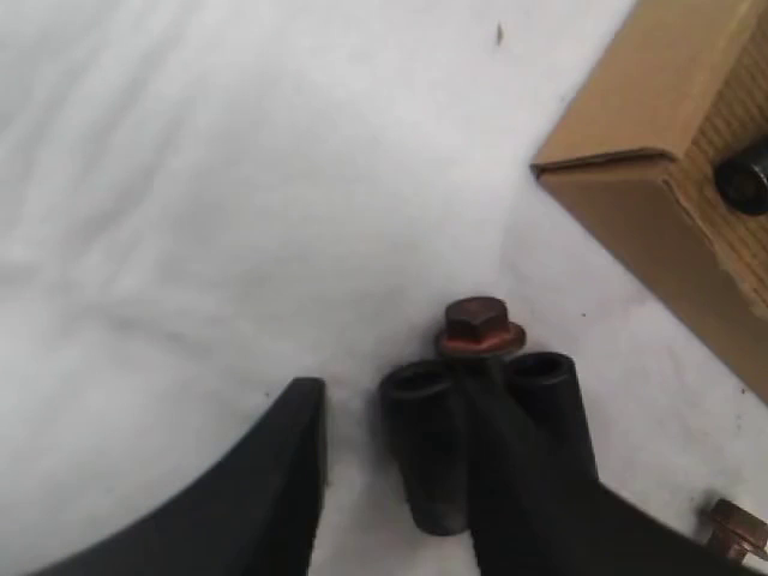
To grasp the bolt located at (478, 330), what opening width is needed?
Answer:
Around 2 centimetres.
